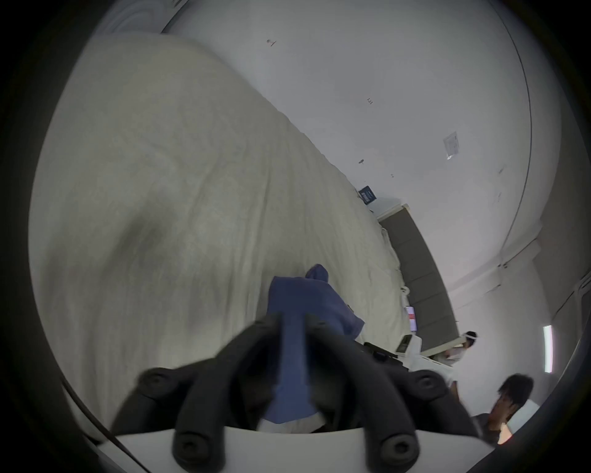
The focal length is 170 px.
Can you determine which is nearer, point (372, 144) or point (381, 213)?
point (372, 144)

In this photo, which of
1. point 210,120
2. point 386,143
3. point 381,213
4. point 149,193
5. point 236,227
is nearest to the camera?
point 149,193

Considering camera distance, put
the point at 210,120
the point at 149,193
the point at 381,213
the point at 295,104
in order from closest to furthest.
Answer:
the point at 149,193 → the point at 210,120 → the point at 295,104 → the point at 381,213

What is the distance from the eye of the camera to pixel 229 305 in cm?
15.6

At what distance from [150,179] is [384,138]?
129.9 cm

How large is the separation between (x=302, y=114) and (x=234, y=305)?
1085mm

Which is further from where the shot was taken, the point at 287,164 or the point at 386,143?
the point at 386,143

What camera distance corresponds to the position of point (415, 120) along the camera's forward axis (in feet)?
2.767

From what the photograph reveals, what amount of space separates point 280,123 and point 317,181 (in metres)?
0.308

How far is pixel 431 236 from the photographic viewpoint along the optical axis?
68.02 inches

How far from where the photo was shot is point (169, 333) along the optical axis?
0.328 feet

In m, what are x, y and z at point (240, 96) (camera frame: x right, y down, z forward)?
(-0.178, -0.453, 0.426)

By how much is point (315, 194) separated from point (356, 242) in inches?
9.60

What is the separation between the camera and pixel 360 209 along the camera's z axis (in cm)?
98.8

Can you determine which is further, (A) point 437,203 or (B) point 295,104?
(A) point 437,203

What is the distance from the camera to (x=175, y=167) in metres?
0.167

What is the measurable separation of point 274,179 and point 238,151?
0.294ft

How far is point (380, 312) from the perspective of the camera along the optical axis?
51.8 centimetres

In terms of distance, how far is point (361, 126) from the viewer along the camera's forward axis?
0.928 metres

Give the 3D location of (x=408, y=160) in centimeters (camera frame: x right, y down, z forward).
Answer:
(87.8, -59.3, 109.4)

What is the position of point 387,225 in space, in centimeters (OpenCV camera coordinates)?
(79.4, -10.1, 137.1)

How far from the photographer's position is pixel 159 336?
92mm

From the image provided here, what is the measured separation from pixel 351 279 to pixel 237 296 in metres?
0.335
